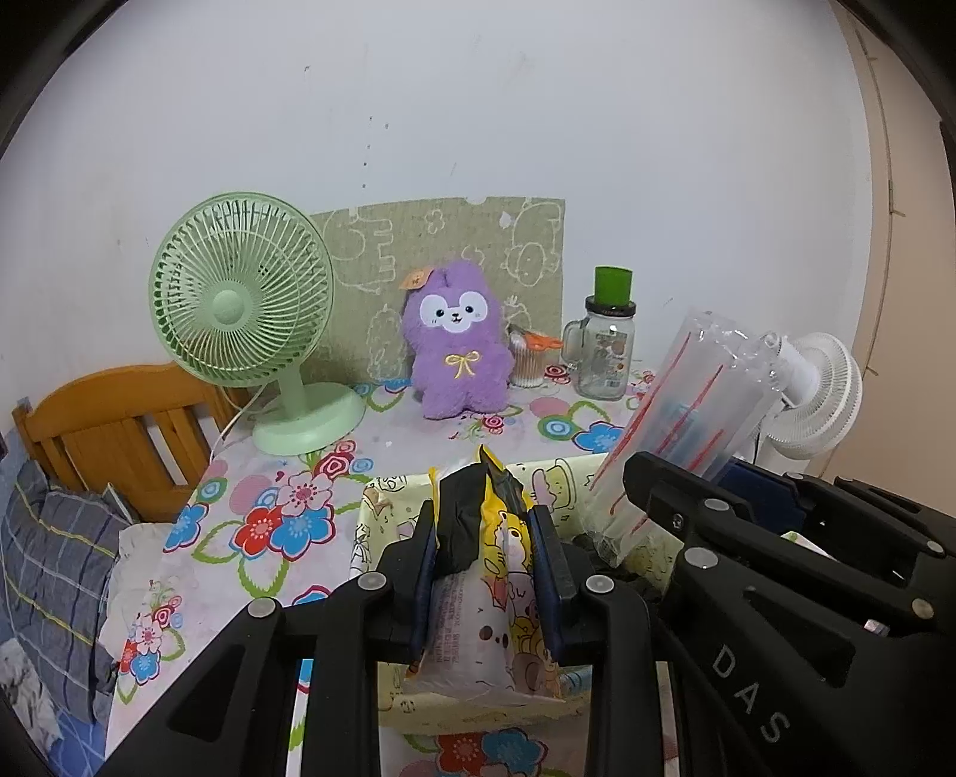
- Suppose the purple plush slid a tiny bit left within the picture. Would its on-screen distance from the green desk fan grow?
- no
- If the wrist camera were aimed at the purple plush, which way should it pan to aim at the green desk fan, right or left?
- left
- To touch the green desk fan, would the camera have to travel farther than the purple plush is from it?
- no
